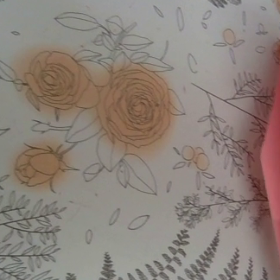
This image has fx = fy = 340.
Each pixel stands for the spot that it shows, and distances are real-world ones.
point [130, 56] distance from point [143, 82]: 1.5cm
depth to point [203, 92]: 19.4cm
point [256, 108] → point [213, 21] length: 5.8cm
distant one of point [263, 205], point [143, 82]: point [263, 205]
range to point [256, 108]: 21.2cm
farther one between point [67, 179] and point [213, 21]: point [213, 21]
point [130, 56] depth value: 17.4cm
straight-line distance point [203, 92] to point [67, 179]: 9.1cm
